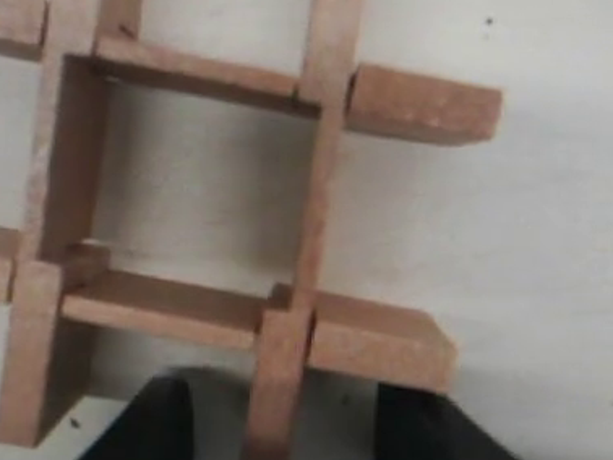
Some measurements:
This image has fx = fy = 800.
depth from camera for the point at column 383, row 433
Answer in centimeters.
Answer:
10.7 centimeters
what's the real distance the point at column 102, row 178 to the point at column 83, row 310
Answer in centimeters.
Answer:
2.9 centimeters
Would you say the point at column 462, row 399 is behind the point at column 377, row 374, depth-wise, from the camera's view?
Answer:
yes
